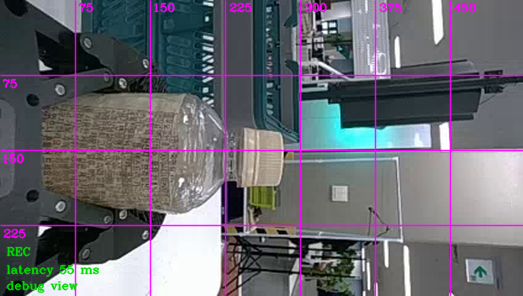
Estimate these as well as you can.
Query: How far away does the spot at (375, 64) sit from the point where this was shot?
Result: Its depth is about 151 cm.
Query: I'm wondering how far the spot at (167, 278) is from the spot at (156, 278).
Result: The distance is about 3 cm.
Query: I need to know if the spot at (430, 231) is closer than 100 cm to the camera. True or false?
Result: false
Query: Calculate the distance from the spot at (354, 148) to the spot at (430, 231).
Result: I get 83 cm.
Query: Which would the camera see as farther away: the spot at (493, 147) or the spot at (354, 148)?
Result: The spot at (493, 147).
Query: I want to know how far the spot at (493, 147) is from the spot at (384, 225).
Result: I get 155 cm.
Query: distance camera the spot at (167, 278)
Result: 52 cm or so.
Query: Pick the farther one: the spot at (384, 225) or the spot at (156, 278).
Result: The spot at (384, 225) is the more distant one.
